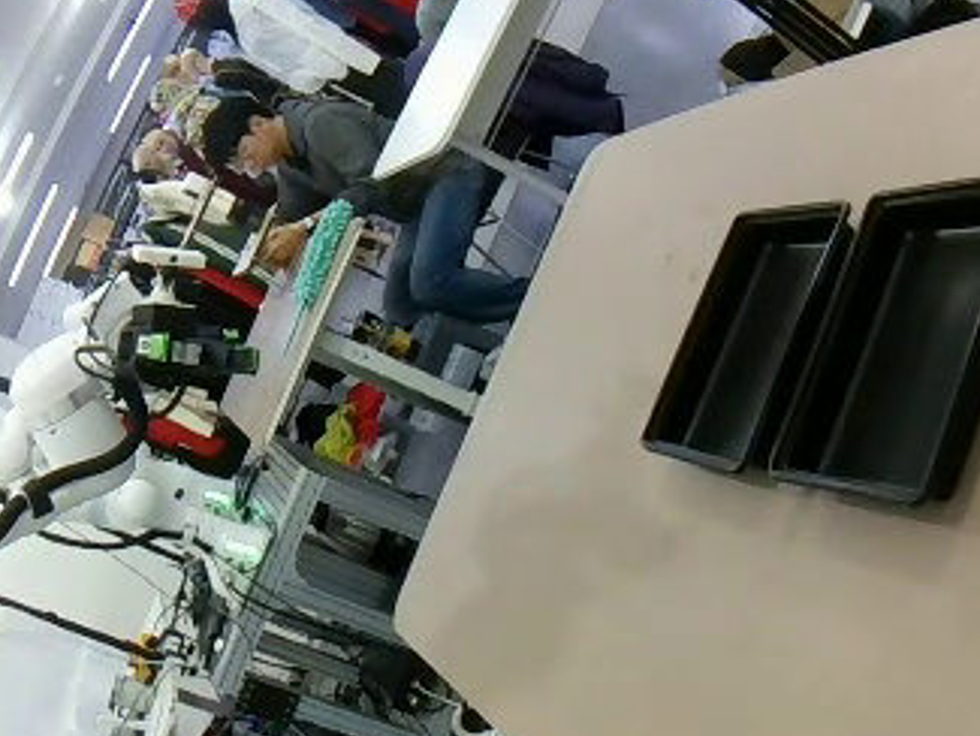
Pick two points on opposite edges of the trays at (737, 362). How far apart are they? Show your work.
Actual size ≈ 19.3 cm
Endpoints: (697, 463), (802, 206)
Apparent size = √((802 − 697)² + (463 − 206)²) = 278 px
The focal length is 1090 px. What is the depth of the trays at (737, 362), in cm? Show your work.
Distance = focal length × actual size ÷ apparent size = 1090 × 19.3 ÷ 278 = 75.7 cm
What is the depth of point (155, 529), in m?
2.613
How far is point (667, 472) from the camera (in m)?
0.788
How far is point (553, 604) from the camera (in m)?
0.873
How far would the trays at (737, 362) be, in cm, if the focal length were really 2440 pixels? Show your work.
Distance = focal length × actual size ÷ apparent size = 2440 × 19.3 ÷ 278 = 169.4 cm
